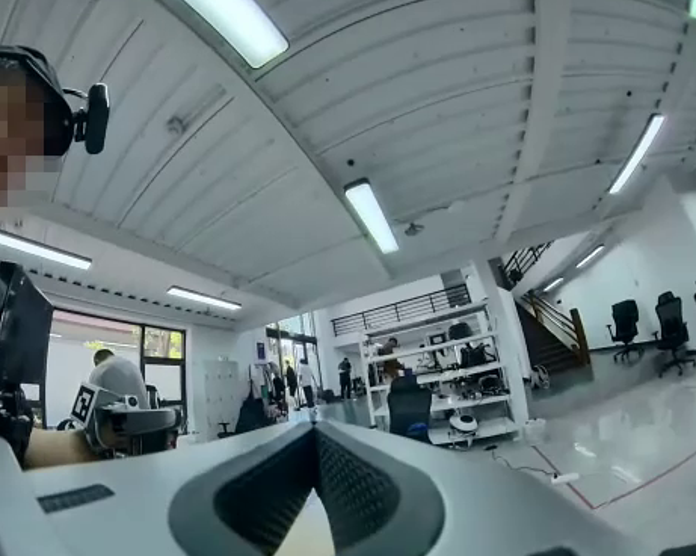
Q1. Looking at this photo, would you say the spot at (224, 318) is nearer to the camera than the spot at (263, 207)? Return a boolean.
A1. False

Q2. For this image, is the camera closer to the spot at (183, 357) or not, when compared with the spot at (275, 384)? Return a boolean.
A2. True

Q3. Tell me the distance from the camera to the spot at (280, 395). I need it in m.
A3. The depth is 5.01 m.

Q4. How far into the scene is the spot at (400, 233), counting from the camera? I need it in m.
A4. It's about 2.93 m away.

